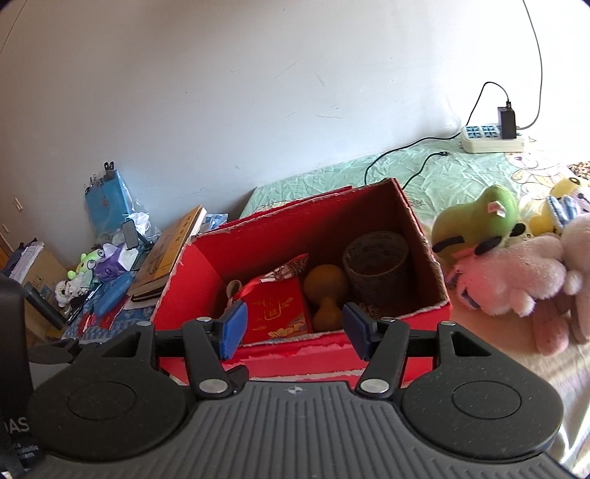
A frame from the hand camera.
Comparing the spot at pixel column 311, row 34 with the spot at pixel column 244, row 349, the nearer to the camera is the spot at pixel column 244, row 349.
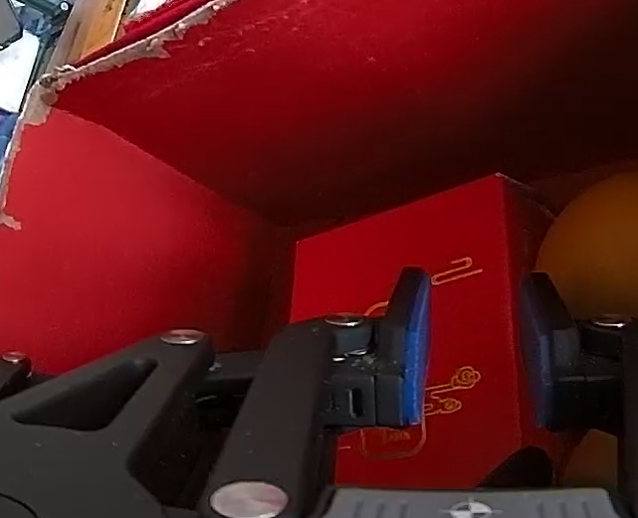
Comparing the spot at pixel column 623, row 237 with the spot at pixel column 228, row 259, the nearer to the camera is the spot at pixel column 623, row 237.
